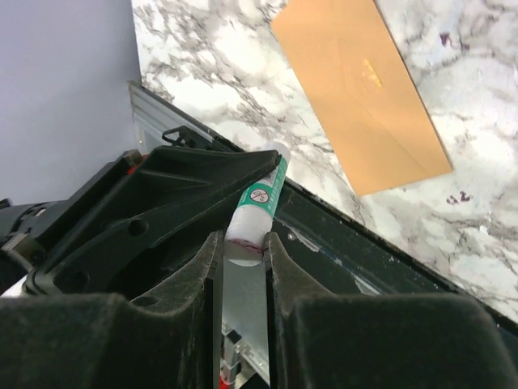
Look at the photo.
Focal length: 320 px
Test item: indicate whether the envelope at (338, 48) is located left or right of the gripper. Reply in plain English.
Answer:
With the gripper as reference, the envelope at (338, 48) sits to the right.
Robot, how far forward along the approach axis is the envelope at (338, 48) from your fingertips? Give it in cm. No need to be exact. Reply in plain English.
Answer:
Looking down the gripper's axis, the fingertips are behind the envelope at (338, 48) by 23 cm.
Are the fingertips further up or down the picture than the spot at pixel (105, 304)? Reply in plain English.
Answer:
In the picture, the fingertips appear further up.
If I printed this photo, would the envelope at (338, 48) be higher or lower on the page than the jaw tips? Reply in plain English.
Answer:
In the photo, the envelope at (338, 48) appears higher than the jaw tips.
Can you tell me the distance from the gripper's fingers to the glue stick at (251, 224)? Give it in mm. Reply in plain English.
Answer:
Straight-line range from the fingertips to the glue stick at (251, 224): 7 mm.
